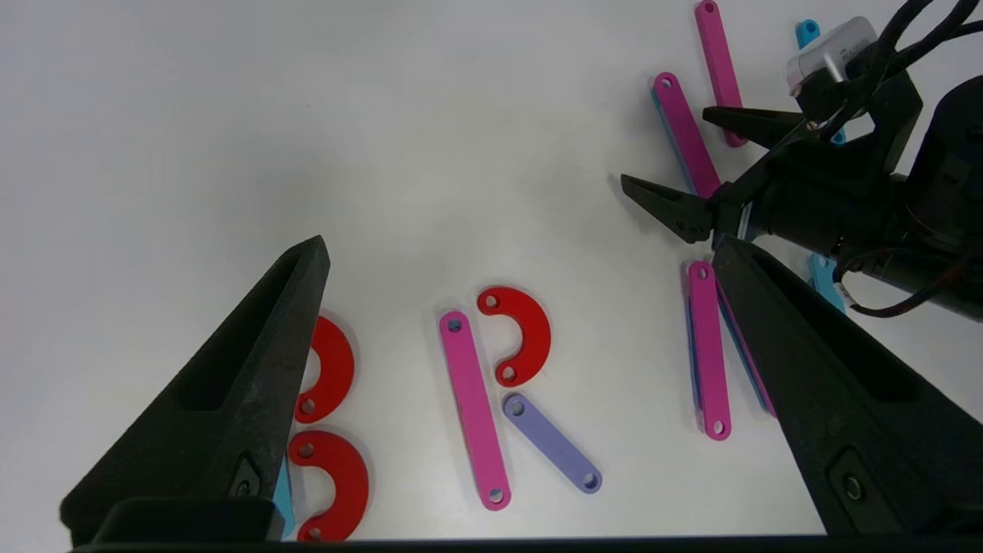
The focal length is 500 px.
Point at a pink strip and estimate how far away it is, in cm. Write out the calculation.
Position in the image: (455, 327)
Opposite edges: (450, 311), (498, 509)
Size in pixels = √((498 - 450)² + (509 - 311)²) = 204 px
Actual size ≈ 13.2 cm
Depth = focal length × actual size / size in pixels = 500 × 13.2 / 204 = 32.4 cm
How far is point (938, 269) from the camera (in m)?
0.254
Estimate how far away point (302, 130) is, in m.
0.341
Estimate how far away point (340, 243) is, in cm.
33.4
